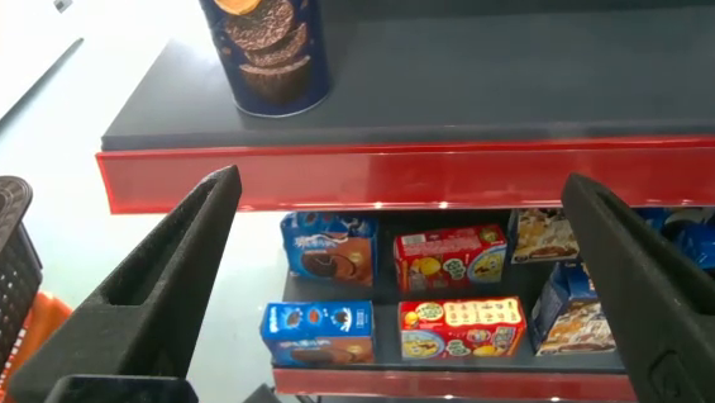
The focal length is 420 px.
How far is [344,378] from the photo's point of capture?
0.512m

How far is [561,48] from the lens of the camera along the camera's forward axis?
0.283 m

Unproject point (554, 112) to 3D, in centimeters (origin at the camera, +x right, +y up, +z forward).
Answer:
(11.7, 5.3, 24.1)

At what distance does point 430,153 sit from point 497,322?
11.70 inches

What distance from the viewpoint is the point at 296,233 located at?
549mm

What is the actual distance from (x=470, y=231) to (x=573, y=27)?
10.99 inches

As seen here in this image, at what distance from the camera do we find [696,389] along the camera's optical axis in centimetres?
7.2

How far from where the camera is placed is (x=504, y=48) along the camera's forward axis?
11.26 inches

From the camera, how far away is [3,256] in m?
0.275

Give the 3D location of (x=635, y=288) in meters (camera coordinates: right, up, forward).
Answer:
(0.063, -0.019, 0.090)

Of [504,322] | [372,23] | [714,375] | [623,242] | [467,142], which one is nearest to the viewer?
[714,375]

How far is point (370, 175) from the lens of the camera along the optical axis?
0.246m

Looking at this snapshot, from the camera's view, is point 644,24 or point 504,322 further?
point 504,322

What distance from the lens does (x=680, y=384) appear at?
76 millimetres

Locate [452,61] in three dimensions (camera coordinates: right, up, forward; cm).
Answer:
(6.5, 9.5, 27.9)

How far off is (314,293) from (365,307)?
0.119 meters

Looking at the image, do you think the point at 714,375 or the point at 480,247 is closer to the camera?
the point at 714,375

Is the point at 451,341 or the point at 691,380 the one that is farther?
the point at 451,341

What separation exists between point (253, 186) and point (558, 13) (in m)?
0.264

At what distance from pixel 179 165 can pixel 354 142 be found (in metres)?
0.106

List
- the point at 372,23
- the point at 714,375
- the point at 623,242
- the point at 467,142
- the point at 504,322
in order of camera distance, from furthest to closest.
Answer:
1. the point at 504,322
2. the point at 372,23
3. the point at 467,142
4. the point at 623,242
5. the point at 714,375

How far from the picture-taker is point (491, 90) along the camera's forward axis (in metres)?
0.257

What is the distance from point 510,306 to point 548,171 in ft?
0.911
